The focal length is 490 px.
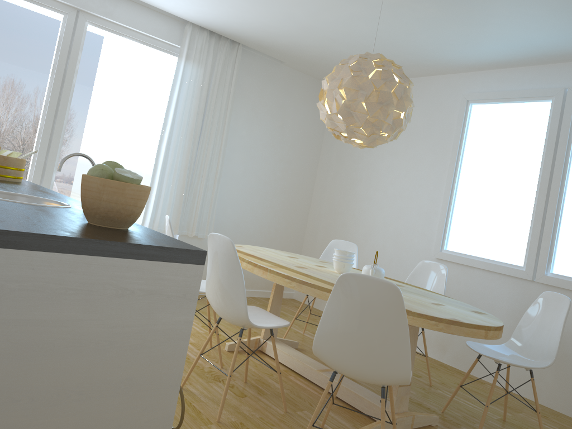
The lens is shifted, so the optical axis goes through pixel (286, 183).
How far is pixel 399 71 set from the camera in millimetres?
3164

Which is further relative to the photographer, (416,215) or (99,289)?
(416,215)

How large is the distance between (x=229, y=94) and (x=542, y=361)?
3717 millimetres

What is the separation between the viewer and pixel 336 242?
4535 mm

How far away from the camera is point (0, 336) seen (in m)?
1.07

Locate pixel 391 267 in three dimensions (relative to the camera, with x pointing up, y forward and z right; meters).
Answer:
(-0.86, 5.04, 1.08)

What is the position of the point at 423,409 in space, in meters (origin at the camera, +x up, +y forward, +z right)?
(-1.45, 3.16, 0.88)

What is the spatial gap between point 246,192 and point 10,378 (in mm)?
4479

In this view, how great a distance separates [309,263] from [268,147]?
7.53ft

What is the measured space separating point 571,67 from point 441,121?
4.02ft

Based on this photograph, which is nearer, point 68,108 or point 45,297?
point 45,297

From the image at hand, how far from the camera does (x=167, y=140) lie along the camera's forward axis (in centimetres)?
483

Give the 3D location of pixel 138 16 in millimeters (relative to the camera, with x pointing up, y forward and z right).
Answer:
(1563, 4633, -1385)

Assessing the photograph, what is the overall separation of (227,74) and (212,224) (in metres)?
1.59

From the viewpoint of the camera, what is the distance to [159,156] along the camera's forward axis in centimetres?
484

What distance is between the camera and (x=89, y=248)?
117 centimetres

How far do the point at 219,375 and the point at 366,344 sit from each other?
1.39 m

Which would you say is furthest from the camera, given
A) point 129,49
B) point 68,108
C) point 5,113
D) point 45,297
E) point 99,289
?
point 129,49

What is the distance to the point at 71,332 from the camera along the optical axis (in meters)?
1.16

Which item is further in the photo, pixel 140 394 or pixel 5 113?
pixel 5 113

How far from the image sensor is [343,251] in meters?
3.37

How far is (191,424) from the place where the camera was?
2.37m

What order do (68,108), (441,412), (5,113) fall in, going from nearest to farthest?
(441,412) → (5,113) → (68,108)
